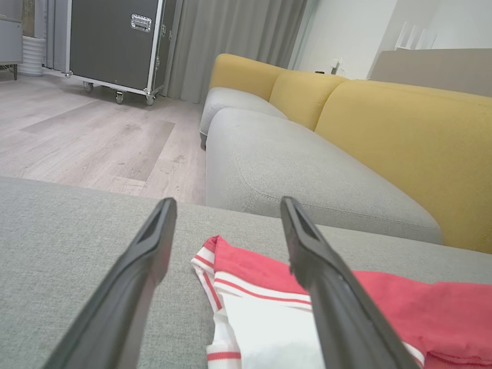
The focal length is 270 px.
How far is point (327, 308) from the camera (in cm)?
6.4
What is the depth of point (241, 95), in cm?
216.2
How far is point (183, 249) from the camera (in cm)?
26.8
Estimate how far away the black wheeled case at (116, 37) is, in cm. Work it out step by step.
True size ≈ 71.1 cm
Opposite edges: (70, 34), (160, 41)
Apparent size = sqrt((160 - 70)^2 + (41 - 34)^2) = 90 px
Distance = focal length * true size / apparent size = 270 * 71.1 / 90 = 213.3 cm
